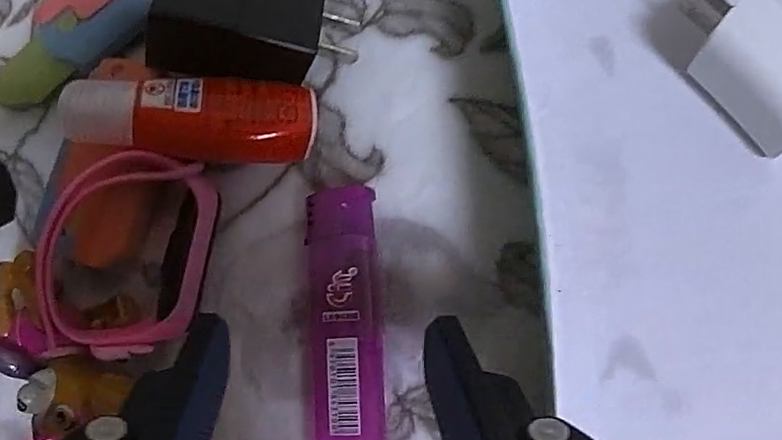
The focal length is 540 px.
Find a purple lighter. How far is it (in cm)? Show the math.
Position in the image: (344, 321)
Edge pixels: (305, 334), (381, 330)
Span in the image = sqrt((381 - 305)^2 + (334 - 330)^2) = 76 px
Physical span ≈ 2.0 cm
Distance from the camera = focal length * physical span / span in the image = 540 * 2.0 / 76 = 14.2 cm
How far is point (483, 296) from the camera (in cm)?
14.6
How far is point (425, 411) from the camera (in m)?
0.139
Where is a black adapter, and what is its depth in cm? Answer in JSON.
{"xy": [237, 13], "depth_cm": 15.1}
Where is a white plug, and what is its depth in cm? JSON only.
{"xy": [752, 66], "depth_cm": 11.9}
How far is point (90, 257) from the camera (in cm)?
15.5
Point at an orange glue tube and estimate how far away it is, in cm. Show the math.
Position in the image: (215, 114)
Edge pixels: (186, 162), (187, 79)
Span in the image = sqrt((187 - 186)^2 + (162 - 79)^2) = 83 px
Physical span ≈ 2.4 cm
Distance from the camera = focal length * physical span / span in the image = 540 * 2.4 / 83 = 15.6 cm
